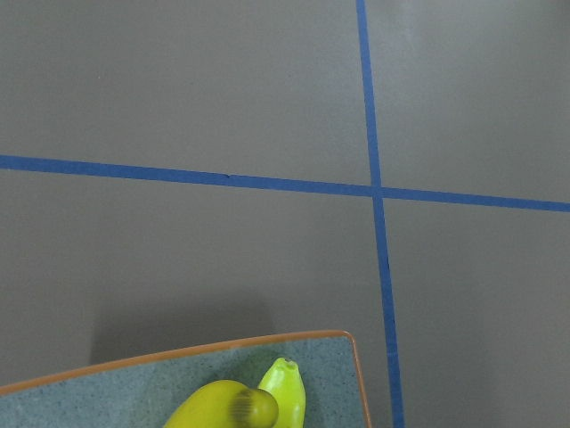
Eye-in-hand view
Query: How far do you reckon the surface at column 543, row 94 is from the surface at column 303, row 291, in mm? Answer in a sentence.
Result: In the real scene, the surface at column 543, row 94 and the surface at column 303, row 291 are separated by 373 millimetres, point to point.
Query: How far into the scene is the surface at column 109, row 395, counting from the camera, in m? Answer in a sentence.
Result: Seen from the camera, the surface at column 109, row 395 lies at a depth of 0.222 metres.
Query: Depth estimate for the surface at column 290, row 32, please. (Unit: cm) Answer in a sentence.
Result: Seen from the camera, the surface at column 290, row 32 lies at a depth of 38.7 centimetres.
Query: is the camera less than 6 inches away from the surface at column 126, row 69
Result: no
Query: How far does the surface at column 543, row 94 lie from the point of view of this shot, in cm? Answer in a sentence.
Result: The surface at column 543, row 94 sits 47.1 centimetres from the camera.
